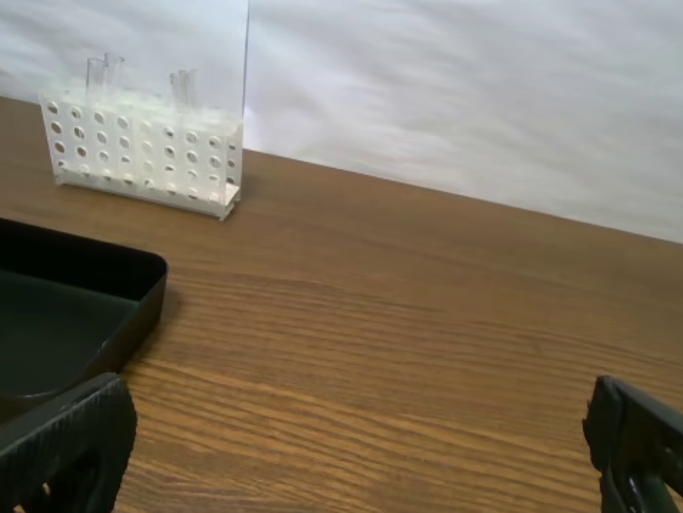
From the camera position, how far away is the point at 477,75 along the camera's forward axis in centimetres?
54.7

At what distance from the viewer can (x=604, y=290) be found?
1.592 ft

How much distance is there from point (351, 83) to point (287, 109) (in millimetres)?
90

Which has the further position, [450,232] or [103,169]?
[450,232]

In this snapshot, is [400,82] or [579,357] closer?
[579,357]

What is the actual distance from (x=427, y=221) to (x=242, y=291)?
25.3cm

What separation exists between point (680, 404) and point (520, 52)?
393 millimetres

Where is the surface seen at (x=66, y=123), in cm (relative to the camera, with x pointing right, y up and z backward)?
(-25.3, 12.2, -44.1)

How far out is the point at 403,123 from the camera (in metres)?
0.592

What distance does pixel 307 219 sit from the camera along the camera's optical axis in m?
0.505

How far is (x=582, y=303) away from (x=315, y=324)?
27.4cm

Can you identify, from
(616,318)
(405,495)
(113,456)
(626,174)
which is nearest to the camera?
(113,456)

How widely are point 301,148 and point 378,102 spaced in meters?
0.119

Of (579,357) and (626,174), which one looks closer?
(579,357)

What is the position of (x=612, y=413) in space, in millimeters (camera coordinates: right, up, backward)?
(51, -30, -86)

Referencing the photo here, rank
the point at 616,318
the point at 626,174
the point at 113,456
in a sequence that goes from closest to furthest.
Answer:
the point at 113,456 → the point at 616,318 → the point at 626,174

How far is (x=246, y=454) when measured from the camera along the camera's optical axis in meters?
0.269

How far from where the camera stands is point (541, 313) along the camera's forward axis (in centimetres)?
43.2

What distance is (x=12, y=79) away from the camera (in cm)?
64.3

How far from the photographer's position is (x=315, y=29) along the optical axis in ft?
1.816

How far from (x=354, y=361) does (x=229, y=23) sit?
441 mm

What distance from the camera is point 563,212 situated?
0.620m

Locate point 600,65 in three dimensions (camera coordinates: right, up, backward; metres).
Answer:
(0.293, 0.216, -0.517)
